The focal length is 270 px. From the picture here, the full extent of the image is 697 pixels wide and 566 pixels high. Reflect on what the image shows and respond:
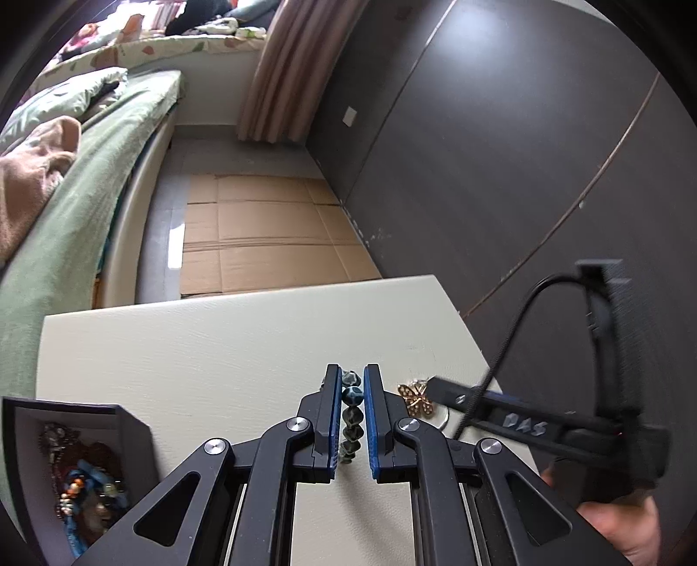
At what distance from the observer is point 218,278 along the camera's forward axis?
72.8cm

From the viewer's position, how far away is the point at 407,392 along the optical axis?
21.4 centimetres

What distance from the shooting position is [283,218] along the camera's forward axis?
99.0 centimetres

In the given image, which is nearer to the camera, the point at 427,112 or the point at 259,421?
the point at 259,421

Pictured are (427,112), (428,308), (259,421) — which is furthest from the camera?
(427,112)

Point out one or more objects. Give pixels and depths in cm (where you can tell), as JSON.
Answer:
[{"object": "dark wall", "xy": [501, 153], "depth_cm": 51.3}, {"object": "dark jewelry box", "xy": [26, 418]}, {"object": "white table", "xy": [218, 362], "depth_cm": 17.8}, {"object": "brooch", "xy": [416, 399], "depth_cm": 21.3}, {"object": "dark green beaded bracelet", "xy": [352, 418]}]

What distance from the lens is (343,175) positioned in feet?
3.75

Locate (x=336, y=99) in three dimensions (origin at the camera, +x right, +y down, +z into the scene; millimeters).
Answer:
(-75, -1069, 1116)

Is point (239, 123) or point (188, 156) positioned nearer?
point (188, 156)

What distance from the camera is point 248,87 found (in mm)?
970

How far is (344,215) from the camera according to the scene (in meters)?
1.15

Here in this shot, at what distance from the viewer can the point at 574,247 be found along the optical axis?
40.7 centimetres

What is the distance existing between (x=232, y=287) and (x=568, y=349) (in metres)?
0.88

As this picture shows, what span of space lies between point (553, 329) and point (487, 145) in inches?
19.06

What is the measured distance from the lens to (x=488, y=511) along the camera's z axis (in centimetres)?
4.4

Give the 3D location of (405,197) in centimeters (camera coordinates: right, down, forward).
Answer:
(18.4, -35.2, 83.1)

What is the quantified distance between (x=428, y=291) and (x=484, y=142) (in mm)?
538

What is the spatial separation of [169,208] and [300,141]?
37.49 inches
